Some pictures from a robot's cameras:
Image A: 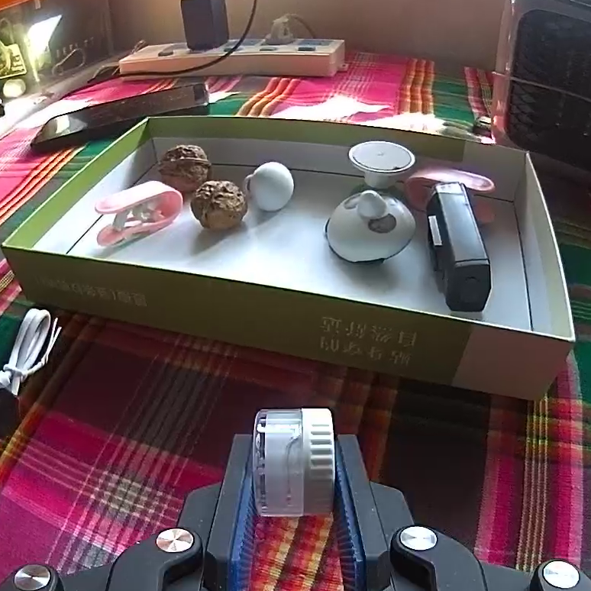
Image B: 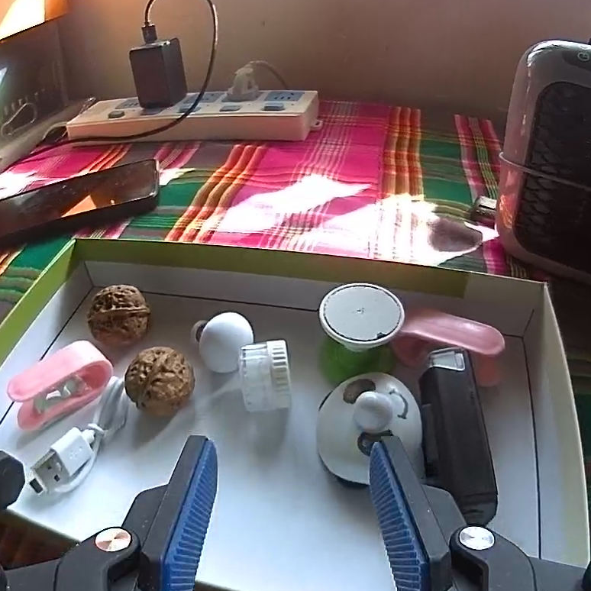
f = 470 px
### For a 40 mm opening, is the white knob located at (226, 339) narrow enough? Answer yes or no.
yes

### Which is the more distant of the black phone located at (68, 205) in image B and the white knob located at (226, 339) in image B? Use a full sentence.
Between the black phone located at (68, 205) in image B and the white knob located at (226, 339) in image B, the object deeper in the scene is the black phone.

